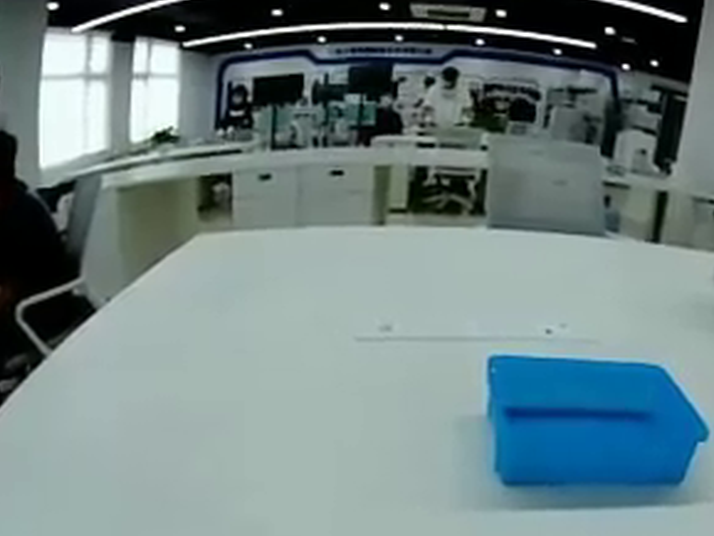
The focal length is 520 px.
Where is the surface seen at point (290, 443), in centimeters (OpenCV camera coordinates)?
(-6.1, 14.2, 42.4)

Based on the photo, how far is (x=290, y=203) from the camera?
283.7 cm

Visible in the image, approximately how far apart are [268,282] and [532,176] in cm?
127.9

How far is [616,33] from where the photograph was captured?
4646 mm

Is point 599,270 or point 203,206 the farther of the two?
point 203,206

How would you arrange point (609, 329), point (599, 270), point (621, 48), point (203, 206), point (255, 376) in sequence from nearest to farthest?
point (255, 376) → point (609, 329) → point (599, 270) → point (203, 206) → point (621, 48)

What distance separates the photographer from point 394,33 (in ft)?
17.902

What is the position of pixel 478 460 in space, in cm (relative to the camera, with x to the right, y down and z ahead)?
(9.3, 15.1, 38.1)

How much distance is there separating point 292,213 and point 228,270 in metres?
1.964

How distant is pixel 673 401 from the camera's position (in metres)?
0.371

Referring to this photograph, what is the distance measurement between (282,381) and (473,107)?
5113 mm

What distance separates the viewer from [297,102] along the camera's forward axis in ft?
17.975

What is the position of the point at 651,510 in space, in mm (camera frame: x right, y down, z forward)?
(210, 173, 303)

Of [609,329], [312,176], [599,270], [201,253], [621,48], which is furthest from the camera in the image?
[621,48]

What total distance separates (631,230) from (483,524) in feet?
12.751

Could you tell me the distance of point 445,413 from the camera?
44.8cm

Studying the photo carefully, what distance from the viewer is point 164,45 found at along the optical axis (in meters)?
5.905

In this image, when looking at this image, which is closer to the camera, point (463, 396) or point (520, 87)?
point (463, 396)

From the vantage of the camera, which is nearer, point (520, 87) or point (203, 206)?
point (203, 206)

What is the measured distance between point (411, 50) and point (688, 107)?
10.324 ft

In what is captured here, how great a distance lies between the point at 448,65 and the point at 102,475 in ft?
18.033

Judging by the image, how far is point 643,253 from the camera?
1.007m

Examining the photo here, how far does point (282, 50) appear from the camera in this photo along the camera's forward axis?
5902 millimetres
